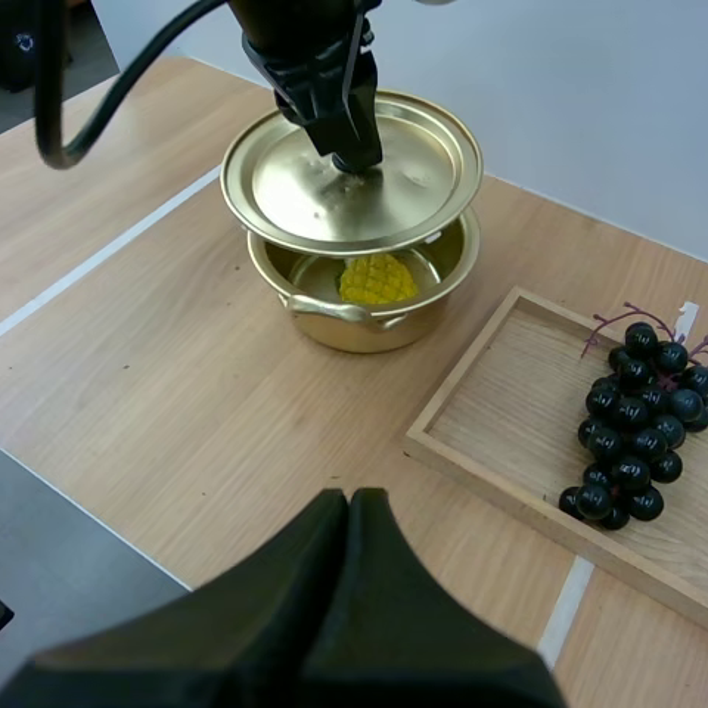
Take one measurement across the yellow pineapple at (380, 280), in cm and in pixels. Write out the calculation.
Real size ≈ 5.5 cm
Edge pixels: (339, 280), (416, 280)
Size in the image = 416 − 339 = 77 px
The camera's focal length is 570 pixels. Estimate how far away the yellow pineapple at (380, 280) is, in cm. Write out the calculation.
Depth = focal length × real size ÷ size in the image = 570 × 5.5 ÷ 77 = 40.7 cm
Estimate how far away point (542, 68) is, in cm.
47.0
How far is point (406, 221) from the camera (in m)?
0.36
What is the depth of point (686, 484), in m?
0.37
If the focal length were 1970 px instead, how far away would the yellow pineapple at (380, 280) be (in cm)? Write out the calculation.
Depth = focal length × real size ÷ size in the image = 1970 × 5.5 ÷ 77 = 140.7 cm
